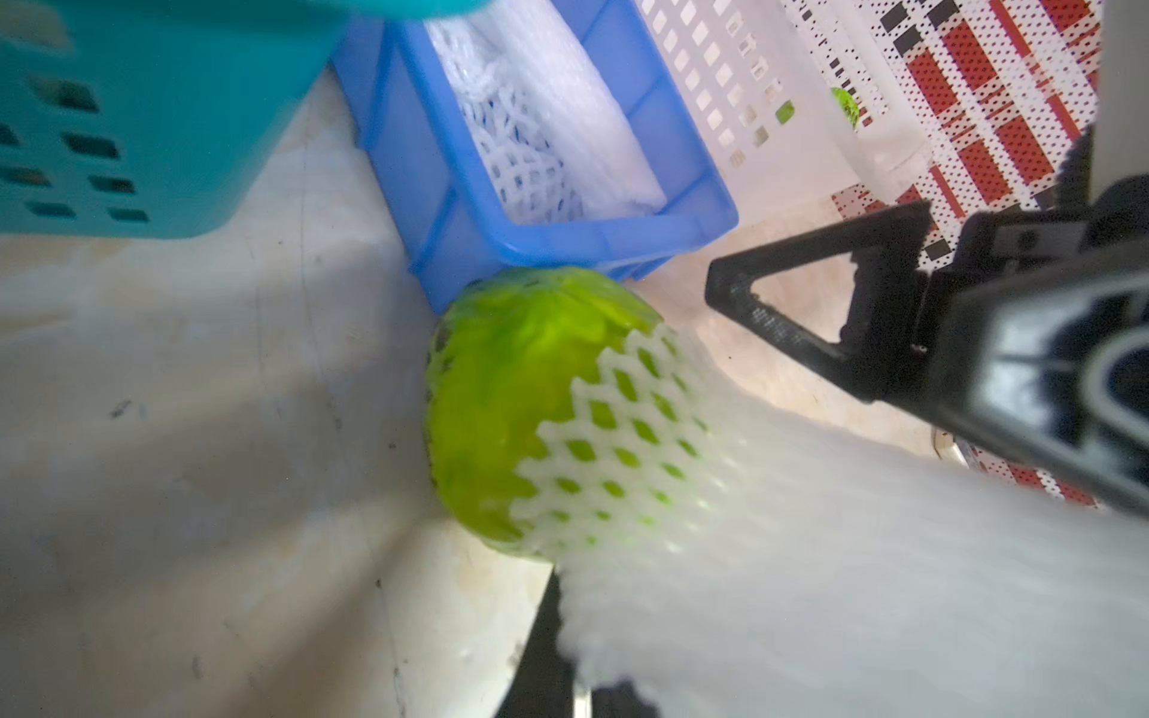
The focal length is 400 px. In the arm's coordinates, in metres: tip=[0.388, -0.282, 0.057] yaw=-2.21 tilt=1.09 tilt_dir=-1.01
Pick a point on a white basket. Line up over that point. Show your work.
White basket: at (751, 63)
Spot straight below the gripper: (500, 585)
Error right in the image ~ 0.053 m
Error up in the image ~ 0.182 m
Image right, in the arm's axes = (cos(yaw), sin(yaw)) = (cos(-2.21), sin(-2.21)) = (-0.597, -0.803)
Image up, in the arm's axes = (-sin(yaw), cos(yaw)) = (0.803, -0.597)
Move = error right * image right + error up * image up = 0.053 * (-0.597, -0.803) + 0.182 * (0.803, -0.597) = (0.115, -0.151) m
Goal = tip + move = (0.388, -0.282) + (0.115, -0.151) = (0.503, -0.433) m
Distance to move = sqrt(0.115**2 + (-0.151)**2) = 0.190 m
Lined up to begin with (within 0.02 m)? 0.190 >= 0.02, so no
